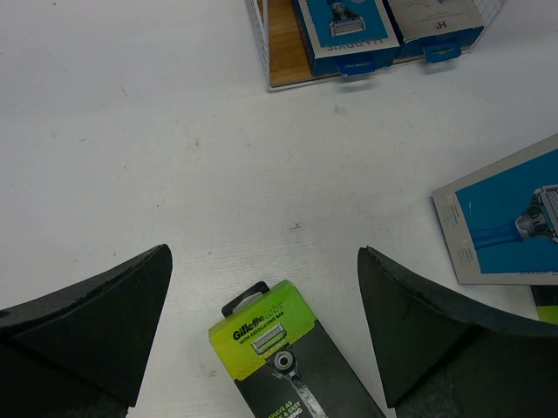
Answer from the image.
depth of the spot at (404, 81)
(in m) 0.473
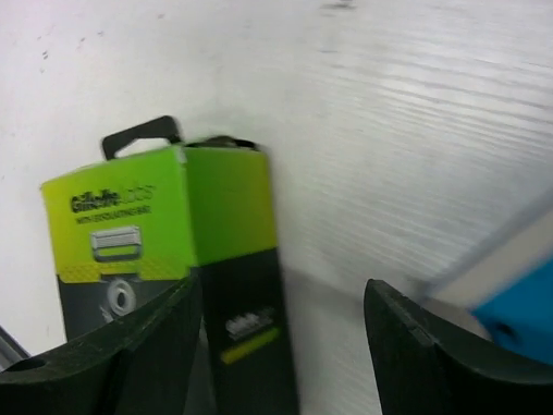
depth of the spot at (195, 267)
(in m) 0.158
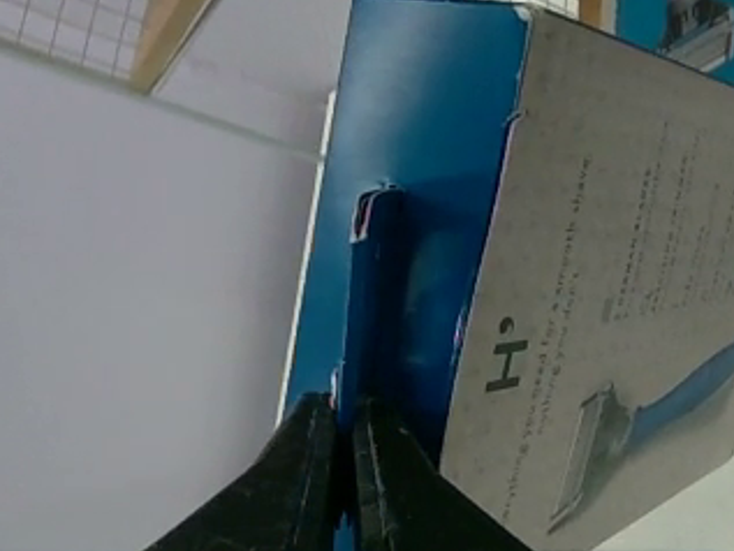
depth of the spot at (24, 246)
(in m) 0.767
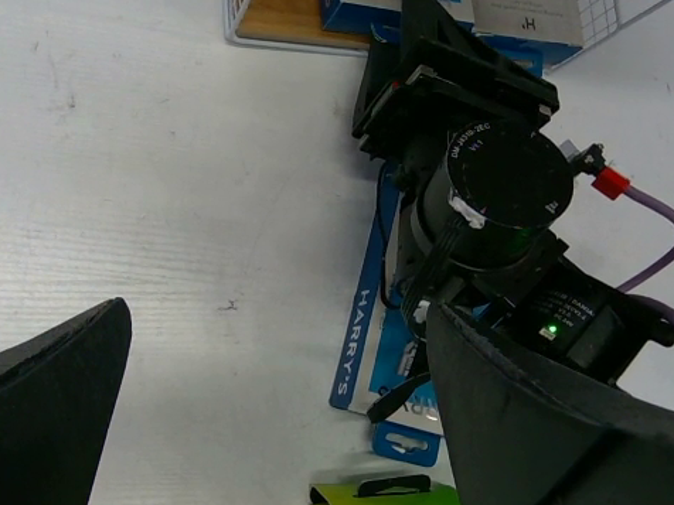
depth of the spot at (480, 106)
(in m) 0.327
